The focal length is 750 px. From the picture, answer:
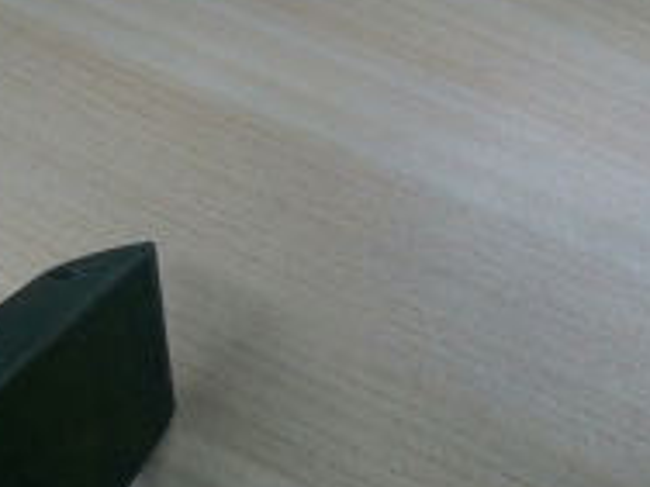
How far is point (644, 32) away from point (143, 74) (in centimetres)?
9.3

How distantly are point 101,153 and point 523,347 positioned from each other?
78 millimetres

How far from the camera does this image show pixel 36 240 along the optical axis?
0.365 ft

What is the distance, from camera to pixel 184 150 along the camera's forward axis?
0.134 metres

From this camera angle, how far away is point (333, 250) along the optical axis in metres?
0.121

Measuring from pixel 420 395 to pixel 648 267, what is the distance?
0.041 meters

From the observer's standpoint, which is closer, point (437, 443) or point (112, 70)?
point (437, 443)

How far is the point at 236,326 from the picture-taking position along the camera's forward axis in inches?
4.40

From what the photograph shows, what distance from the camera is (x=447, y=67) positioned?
134mm

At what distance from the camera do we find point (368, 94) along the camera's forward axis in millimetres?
134

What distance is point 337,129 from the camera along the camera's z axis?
0.431 ft

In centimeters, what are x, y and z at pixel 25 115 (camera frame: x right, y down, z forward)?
(-5.1, -2.3, 14.3)

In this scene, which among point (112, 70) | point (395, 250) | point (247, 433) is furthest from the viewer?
point (112, 70)

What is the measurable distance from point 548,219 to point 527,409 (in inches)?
1.23

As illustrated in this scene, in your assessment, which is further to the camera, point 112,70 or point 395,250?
point 112,70

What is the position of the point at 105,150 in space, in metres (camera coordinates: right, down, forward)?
(-0.037, -0.016, 0.137)

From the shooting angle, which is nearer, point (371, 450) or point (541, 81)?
point (371, 450)

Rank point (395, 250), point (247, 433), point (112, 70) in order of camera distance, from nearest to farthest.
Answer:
point (247, 433) → point (395, 250) → point (112, 70)

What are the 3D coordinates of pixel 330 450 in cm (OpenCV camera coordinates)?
(0.1, 2.9, 10.7)

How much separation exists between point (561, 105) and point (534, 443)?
0.059 meters

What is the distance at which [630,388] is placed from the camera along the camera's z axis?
103mm

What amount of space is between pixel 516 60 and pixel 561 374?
0.059m

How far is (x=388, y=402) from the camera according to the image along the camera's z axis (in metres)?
0.109
